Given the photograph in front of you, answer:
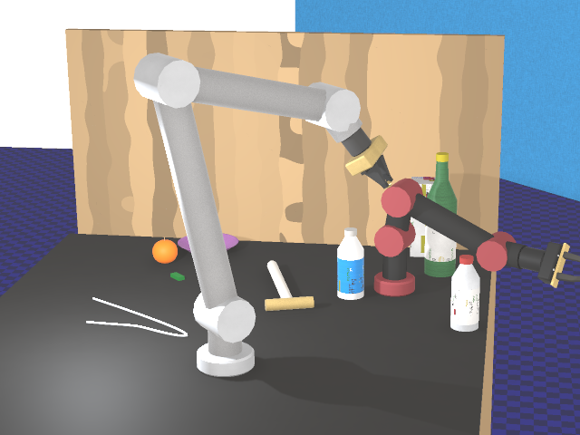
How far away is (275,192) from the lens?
3540 millimetres

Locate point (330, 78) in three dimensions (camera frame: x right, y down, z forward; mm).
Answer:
(105, -364, 3422)

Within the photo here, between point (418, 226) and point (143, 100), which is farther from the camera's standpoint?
point (143, 100)

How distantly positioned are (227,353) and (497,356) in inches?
92.07

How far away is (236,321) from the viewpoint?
261.8 centimetres

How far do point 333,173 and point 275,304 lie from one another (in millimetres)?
628

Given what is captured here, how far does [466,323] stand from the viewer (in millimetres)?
2847

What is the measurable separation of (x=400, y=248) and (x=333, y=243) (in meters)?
0.546

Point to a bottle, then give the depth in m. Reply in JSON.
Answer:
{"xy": [434, 240], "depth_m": 3.166}

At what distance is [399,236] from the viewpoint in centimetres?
301.8

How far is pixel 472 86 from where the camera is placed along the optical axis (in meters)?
3.365

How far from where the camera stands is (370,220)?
3.518 m

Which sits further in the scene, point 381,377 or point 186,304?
point 186,304

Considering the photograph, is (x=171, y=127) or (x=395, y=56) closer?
(x=171, y=127)

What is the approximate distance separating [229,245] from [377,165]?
2.454ft

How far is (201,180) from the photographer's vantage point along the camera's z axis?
2.511 metres

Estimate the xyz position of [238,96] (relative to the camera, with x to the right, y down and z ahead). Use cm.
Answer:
(-9.9, -23.5, 254.1)

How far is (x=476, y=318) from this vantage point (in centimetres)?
285.4
